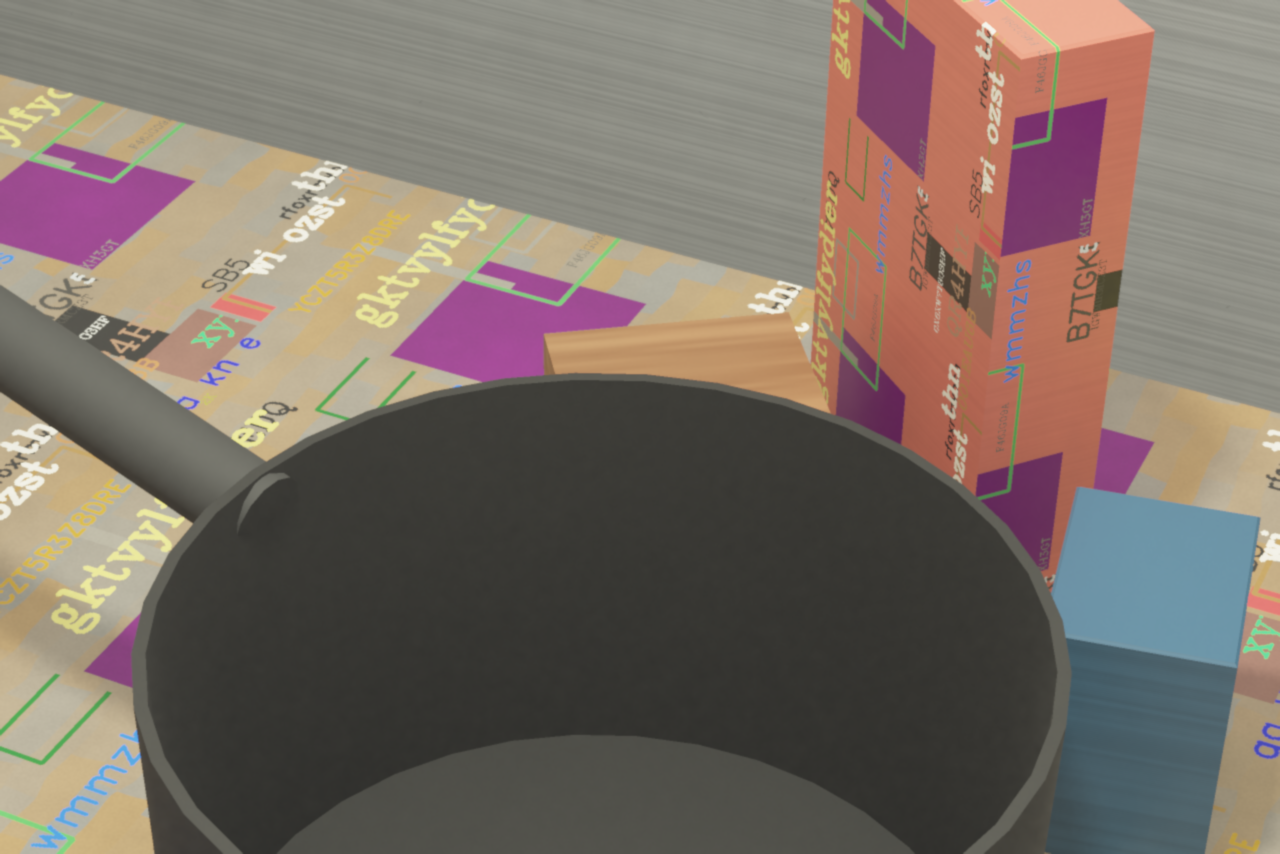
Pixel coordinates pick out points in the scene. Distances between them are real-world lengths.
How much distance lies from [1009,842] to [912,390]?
0.232 m

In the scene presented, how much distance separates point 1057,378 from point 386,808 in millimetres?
206

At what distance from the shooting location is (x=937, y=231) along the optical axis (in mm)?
767

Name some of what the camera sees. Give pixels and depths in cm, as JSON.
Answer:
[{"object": "box", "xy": [980, 238], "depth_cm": 74.6}]

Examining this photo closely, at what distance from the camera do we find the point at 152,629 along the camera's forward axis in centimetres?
63.4

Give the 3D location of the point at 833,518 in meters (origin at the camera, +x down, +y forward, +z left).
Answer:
(0.022, 0.713, -0.047)

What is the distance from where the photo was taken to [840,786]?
2.472 feet

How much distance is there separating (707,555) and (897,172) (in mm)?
120

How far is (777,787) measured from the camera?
0.758m

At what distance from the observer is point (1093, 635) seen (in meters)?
0.705

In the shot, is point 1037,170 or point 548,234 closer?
point 1037,170

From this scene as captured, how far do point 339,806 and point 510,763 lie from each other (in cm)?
4.6

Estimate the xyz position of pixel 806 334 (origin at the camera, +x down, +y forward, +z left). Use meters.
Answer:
(-0.029, 0.936, -0.053)

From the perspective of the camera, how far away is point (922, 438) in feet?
2.637

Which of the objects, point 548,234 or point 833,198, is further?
point 548,234

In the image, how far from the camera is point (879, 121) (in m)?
0.784

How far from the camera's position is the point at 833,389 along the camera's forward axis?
85.0 centimetres
